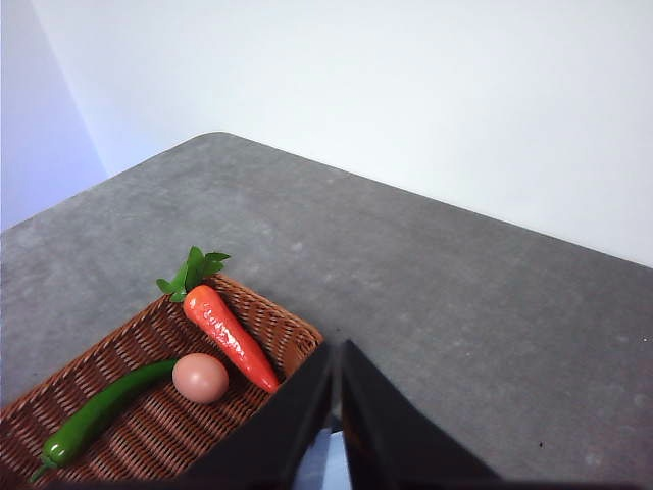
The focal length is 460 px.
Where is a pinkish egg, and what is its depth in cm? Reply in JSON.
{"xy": [200, 378], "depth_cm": 43.1}
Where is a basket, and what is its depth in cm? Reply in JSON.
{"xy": [155, 439], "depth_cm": 42.3}
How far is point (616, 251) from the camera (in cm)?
58.4
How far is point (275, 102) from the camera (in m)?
0.846
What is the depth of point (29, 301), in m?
0.611
